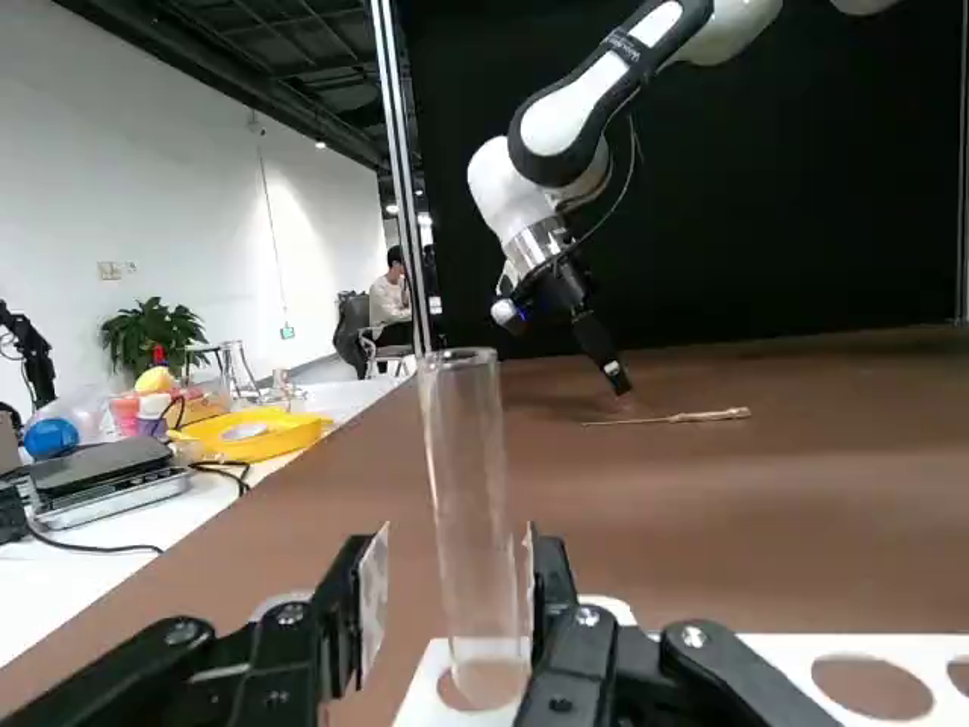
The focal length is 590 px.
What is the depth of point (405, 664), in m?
0.311
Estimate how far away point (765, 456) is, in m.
0.554
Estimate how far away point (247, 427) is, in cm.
82.0
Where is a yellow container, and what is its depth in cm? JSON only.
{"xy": [291, 432], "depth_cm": 78.6}
